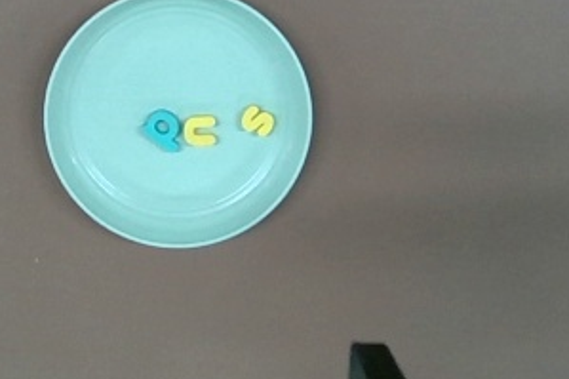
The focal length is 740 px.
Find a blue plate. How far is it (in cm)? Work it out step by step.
Pixel: (172, 59)
Edges: (44, 117), (311, 117)
Size in pixels = 311 - 44 = 267 px
Real size ≈ 19.8 cm
Distance = focal length * real size / size in pixels = 740 * 19.8 / 267 = 54.9 cm
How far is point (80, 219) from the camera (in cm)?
58.7
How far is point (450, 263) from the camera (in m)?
0.590
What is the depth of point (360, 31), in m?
0.557
